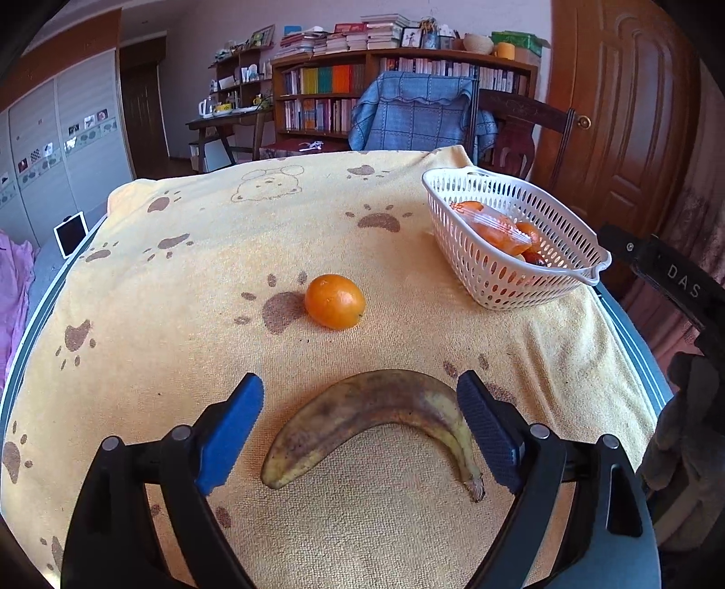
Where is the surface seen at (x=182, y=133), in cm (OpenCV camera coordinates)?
(-269.4, -250.7, 304.5)

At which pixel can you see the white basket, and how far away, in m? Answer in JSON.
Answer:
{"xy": [508, 277], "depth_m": 0.166}

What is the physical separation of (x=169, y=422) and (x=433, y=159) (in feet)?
1.68

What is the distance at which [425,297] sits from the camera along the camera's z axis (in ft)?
0.74

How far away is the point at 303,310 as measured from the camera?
0.21 meters

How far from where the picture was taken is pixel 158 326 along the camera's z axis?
18.8 centimetres

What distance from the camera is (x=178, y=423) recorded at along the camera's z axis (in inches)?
5.45

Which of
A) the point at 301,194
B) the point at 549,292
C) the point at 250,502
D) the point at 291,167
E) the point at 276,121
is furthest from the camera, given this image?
the point at 276,121

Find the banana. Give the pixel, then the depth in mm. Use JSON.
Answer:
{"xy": [376, 408], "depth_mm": 136}

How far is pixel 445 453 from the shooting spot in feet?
0.45

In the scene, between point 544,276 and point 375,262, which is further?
point 375,262

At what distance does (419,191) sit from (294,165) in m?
0.20

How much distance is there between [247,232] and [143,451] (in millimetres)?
254

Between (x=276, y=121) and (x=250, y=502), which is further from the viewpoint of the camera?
(x=276, y=121)

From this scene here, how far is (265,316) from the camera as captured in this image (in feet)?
0.68

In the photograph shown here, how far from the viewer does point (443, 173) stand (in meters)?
0.25

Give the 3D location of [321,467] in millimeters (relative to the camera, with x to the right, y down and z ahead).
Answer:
(-21, 92, 132)

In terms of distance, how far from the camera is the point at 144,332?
18.3 cm

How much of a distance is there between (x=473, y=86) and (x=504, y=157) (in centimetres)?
30.6
